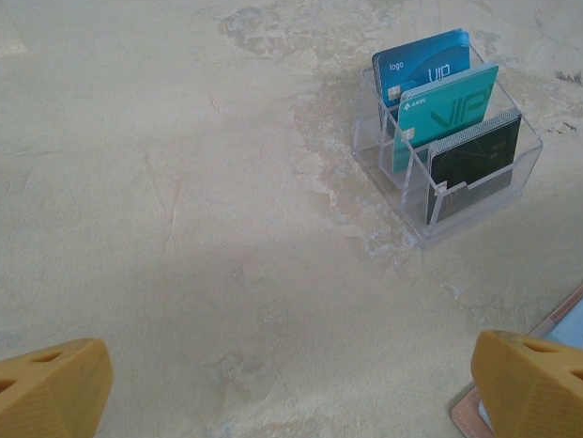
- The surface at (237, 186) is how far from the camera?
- Roughly 27.0 centimeters.
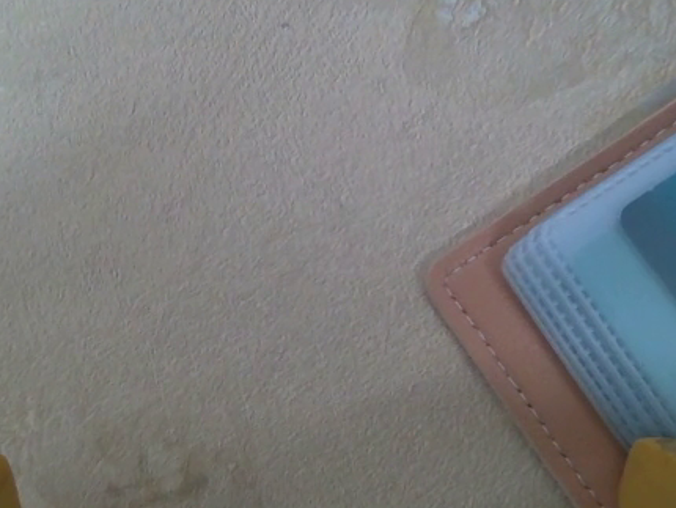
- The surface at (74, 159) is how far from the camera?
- Roughly 11.4 centimeters.
